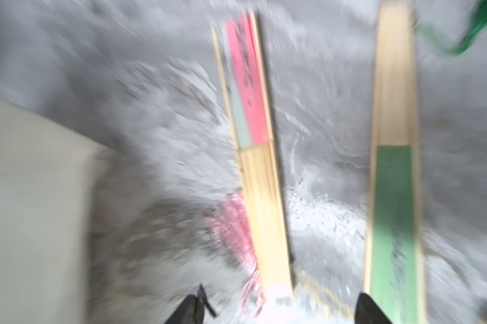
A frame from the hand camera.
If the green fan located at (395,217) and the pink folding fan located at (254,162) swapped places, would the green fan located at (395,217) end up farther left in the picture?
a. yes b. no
a. yes
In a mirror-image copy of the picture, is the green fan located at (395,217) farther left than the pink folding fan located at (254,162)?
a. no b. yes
b. yes
